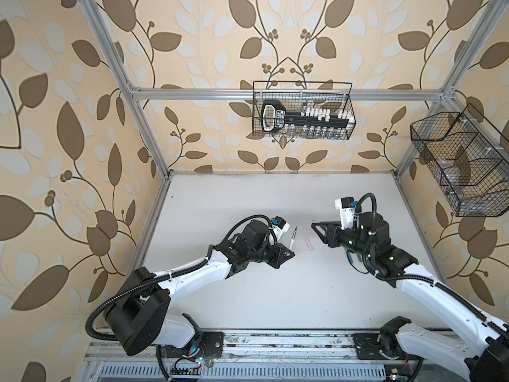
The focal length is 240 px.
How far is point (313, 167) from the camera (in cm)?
124.2
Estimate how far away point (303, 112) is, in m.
0.831
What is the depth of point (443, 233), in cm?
95.9
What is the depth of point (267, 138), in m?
1.129
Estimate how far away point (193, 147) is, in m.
1.140
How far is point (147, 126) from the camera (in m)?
1.045
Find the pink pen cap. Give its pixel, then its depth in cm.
(309, 244), 96.9 cm
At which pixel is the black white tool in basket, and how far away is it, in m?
(274, 116), 0.847 m
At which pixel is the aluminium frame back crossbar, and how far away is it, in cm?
(133, 93), 92.3 cm
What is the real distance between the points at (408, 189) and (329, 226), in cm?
74.9
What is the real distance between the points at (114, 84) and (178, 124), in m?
0.257
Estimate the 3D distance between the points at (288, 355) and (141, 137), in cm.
101.1
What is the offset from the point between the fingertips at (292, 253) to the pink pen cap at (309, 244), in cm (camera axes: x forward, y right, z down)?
15.9, 8.2, -0.1
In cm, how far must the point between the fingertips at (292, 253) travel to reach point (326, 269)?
17.8
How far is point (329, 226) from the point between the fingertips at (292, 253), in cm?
17.9
